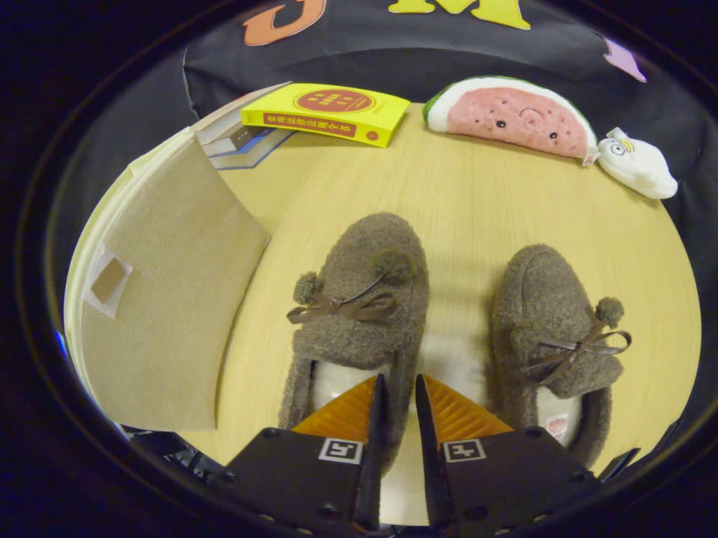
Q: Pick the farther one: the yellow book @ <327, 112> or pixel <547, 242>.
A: That would be the yellow book @ <327, 112>.
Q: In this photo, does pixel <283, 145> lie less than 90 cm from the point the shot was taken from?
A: Yep.
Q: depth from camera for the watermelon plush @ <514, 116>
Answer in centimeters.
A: The depth is 23.0 cm.
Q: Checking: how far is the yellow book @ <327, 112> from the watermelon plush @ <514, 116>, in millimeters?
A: They're about 284 mm apart.
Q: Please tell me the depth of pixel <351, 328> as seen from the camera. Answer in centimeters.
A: About 13.3 cm.
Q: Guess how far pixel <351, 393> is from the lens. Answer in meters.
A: 0.113 m or so.
